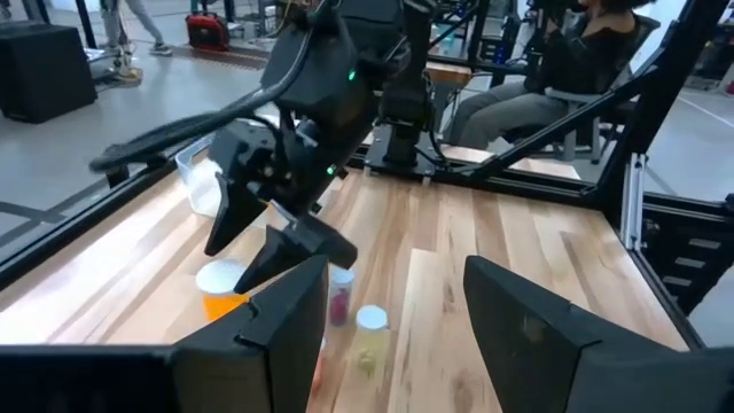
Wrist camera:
The distance between the camera and the point at (506,153) comes out to 66.4 cm.
The image puts the point at (80,228) at a depth of 46.9 cm.
A straight line from the point at (70,296) to the point at (47,186) would be 215.7 cm long.
From where the picture was taken, the point at (70,296) is about 39.1 cm away.
